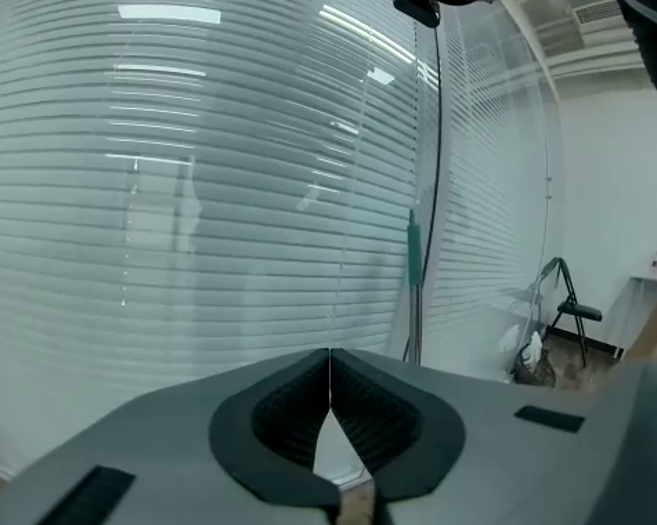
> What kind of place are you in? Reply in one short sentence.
I'm indoors, beside glass panels with blinds, with a white wall off to the right.
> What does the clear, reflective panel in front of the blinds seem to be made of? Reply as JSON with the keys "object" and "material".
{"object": "clear panel", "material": "glass"}
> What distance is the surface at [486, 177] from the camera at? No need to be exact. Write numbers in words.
four hundred twenty-nine millimetres
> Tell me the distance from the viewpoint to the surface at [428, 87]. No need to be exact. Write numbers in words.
three hundred six millimetres
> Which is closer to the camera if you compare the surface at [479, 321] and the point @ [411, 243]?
the point @ [411, 243]
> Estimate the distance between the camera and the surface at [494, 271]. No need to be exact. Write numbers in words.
five hundred twenty-two millimetres
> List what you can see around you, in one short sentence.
I can see blinds behind glass, a thin pole-like object with a teal upper part, a black folding stool or step, a white table edge, and my gripper.
